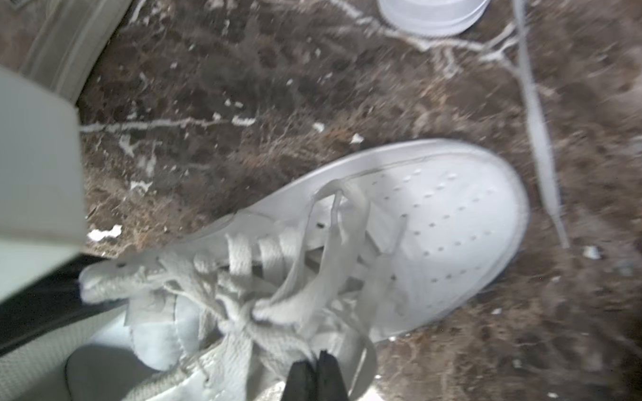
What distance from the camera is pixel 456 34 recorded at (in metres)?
0.22

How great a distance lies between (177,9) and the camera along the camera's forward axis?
260 millimetres

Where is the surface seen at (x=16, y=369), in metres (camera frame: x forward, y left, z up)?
(0.134, 0.131, -0.067)

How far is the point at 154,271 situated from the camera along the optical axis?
11.6 cm

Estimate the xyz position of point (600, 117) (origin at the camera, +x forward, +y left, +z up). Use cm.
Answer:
(19.8, -16.9, 4.7)

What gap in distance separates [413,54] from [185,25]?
185 mm

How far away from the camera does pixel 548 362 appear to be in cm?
18.5

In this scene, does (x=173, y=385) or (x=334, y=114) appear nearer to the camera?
(x=173, y=385)

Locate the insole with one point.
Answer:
(96, 384)

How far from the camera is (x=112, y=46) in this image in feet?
0.87

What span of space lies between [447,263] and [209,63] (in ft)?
0.72

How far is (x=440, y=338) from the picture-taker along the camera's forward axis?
19.5cm

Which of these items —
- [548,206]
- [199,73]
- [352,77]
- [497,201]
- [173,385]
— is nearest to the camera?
[173,385]

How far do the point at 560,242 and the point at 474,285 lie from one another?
0.08 meters

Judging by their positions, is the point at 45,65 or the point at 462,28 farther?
the point at 45,65

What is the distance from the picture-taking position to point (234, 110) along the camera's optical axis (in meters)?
0.24

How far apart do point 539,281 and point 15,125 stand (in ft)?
0.76

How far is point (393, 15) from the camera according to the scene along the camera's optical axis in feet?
0.68
